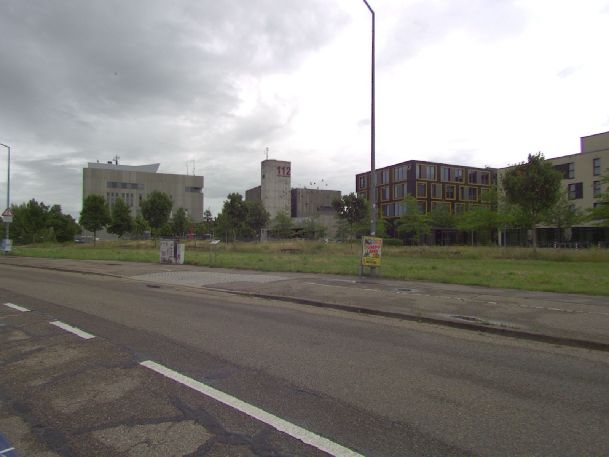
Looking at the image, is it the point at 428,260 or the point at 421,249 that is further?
the point at 421,249

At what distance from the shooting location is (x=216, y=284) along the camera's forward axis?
11.3 meters

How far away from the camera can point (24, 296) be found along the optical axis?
9.19 metres

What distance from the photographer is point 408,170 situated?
73223 millimetres

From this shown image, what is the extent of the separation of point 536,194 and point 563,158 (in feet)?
146

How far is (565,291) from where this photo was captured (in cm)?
896

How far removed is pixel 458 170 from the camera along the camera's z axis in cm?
7859

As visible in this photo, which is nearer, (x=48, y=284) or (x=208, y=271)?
(x=48, y=284)

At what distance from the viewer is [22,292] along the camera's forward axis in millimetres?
9947

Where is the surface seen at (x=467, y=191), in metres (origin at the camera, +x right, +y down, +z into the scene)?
(32.85, -7.32, 79.35)

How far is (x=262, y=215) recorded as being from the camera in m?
51.3

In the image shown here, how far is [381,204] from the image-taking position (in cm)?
8003

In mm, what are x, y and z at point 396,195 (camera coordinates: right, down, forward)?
(17884, -6343, 75811)

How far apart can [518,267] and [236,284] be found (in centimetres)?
1233

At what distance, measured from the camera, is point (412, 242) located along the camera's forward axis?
42.9 m

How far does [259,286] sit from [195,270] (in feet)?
20.9

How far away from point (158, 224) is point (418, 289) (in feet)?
123

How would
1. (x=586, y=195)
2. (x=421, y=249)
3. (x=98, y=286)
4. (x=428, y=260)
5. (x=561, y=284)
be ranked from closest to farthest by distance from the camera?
(x=561, y=284)
(x=98, y=286)
(x=428, y=260)
(x=421, y=249)
(x=586, y=195)

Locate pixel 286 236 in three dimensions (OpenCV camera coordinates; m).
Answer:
(-3.61, 1.43, 72.96)

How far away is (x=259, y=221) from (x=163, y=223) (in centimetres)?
1379

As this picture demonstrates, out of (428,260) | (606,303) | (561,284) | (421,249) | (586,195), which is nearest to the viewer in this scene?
(606,303)

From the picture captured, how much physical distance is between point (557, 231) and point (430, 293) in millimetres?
50983
